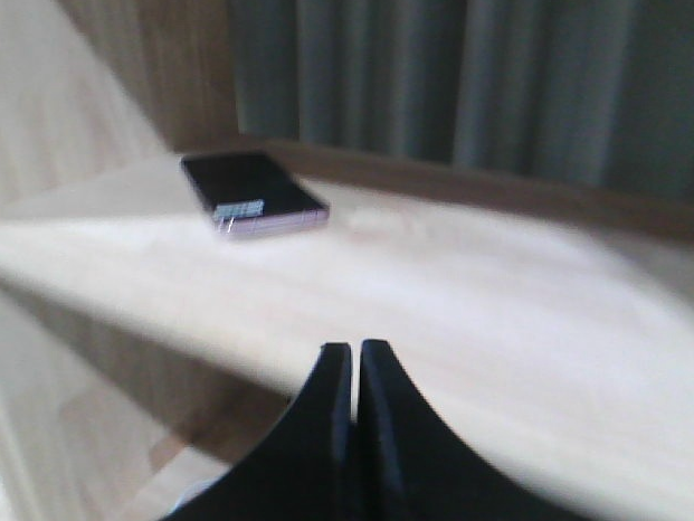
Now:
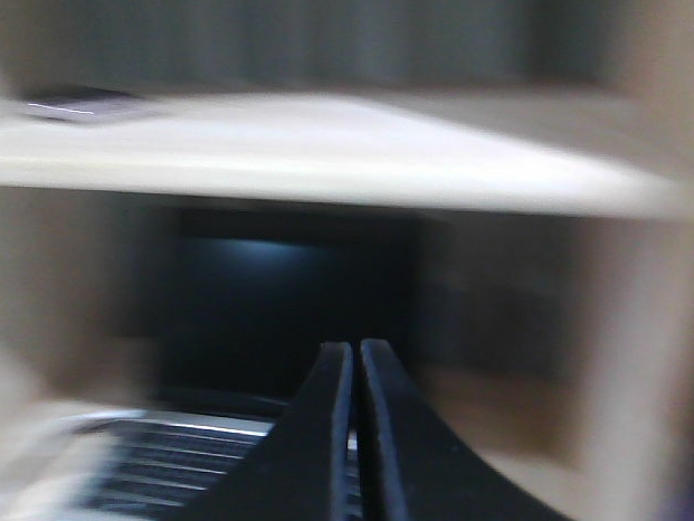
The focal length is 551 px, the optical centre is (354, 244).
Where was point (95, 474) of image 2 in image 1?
out of view
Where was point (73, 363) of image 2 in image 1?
[254, 417]
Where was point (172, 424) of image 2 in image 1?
out of view
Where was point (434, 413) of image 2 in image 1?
on the gripper
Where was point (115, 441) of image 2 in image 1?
out of view
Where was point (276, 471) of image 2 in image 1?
on the gripper
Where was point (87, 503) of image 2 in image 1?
out of view
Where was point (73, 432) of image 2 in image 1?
hidden
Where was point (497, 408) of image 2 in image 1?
out of view
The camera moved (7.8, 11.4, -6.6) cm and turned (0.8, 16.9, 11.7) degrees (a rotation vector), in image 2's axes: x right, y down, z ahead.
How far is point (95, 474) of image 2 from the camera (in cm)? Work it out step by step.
Match in image 1: out of view, so can't triangulate
Depth ≈ 50.6 cm
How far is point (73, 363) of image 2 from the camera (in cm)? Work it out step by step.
Match in image 1: (254, 417)
Lens distortion: small
With the camera's turn undone = (254, 417) rotated by (-0.8, -16.9, -11.7) degrees = (115, 478)
Disparity in y = 478 - 363 = 115 px
Pixels from centre = 478 - 244 = 234 px
Depth = (focal length × move down - pixels from centre × move ahead) / disparity = (551 × 11.4 - 234 × (-6.6)) / 115 = (6281.4 - (-1544.4)) / 115 = 7825.8 / 115 = 68.1 cm
